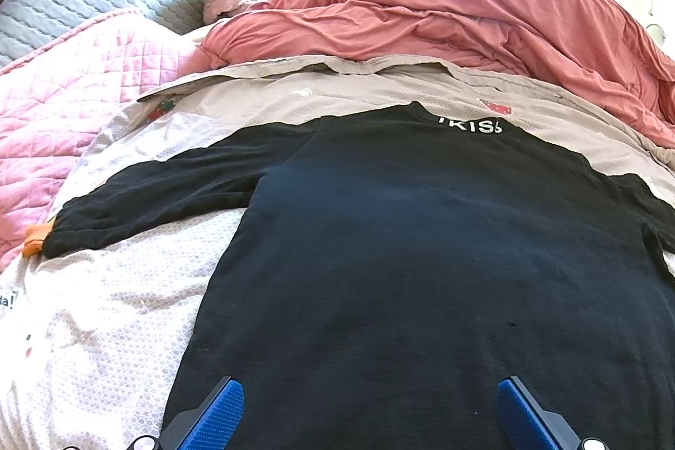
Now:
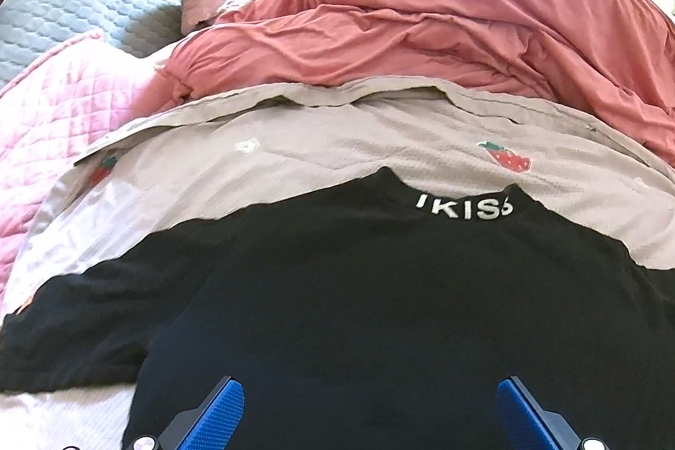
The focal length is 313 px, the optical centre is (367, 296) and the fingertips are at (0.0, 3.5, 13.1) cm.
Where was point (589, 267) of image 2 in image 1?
[559, 162]
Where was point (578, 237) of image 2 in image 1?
[550, 149]
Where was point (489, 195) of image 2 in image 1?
[486, 118]
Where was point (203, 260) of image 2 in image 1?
[291, 140]
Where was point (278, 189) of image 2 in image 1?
[338, 112]
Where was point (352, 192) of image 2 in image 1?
[395, 112]
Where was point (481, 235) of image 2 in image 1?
[483, 140]
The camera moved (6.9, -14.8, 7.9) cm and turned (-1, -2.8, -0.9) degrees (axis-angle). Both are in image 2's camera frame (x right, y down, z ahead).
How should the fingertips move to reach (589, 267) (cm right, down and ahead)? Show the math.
In image 1: (559, 162)
Lens distortion: too large to triangulate
Depth ≈ 22.3 cm
Right of the camera ≈ 19.5 cm
Down from the camera ≈ -2.6 cm
Offset = (right, down, depth) - fingertips = (19.5, -2.6, 22.3) - (0.0, 3.5, 13.1) = (19.5, -6.1, 9.2) cm
Would closing now pinch that exact spot? no
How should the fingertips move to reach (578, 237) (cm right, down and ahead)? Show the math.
In image 1: (550, 149)
Lens distortion: too large to triangulate
Depth ≈ 24.2 cm
Right of the camera ≈ 19.9 cm
Down from the camera ≈ -5.6 cm
Offset = (right, down, depth) - fingertips = (19.9, -5.6, 24.2) - (0.0, 3.5, 13.1) = (19.9, -9.1, 11.1) cm
Would closing now pinch that exact spot? no
